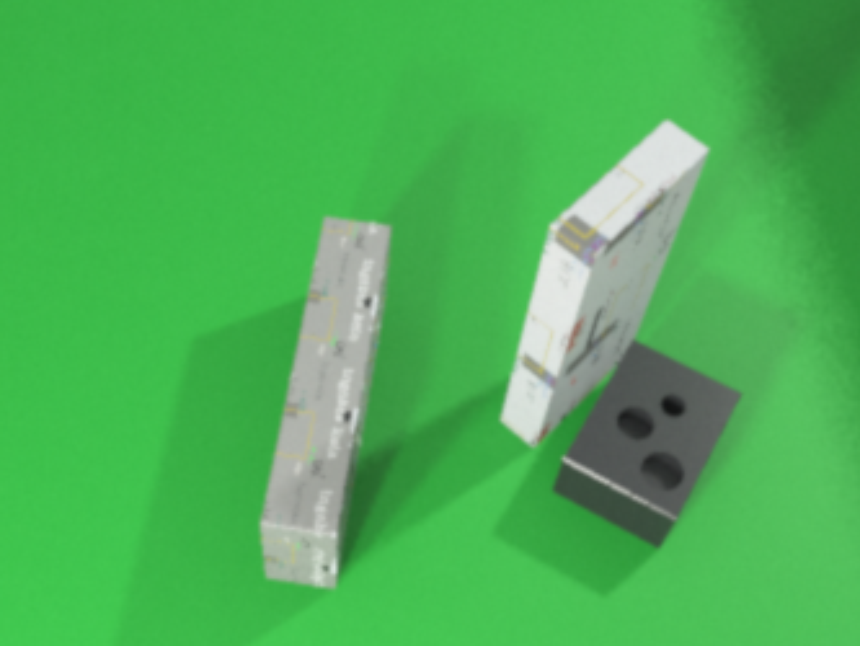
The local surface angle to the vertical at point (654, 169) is 90 degrees.
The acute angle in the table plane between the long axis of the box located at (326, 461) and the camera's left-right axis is 83 degrees.
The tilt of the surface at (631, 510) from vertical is 1 degree.
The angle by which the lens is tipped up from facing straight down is 31 degrees.
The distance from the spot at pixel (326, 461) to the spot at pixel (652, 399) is 0.219m.
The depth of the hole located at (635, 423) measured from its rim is 0.014m.
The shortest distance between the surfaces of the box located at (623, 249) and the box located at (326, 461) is 0.090m.
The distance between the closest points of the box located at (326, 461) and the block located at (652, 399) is 0.128m.
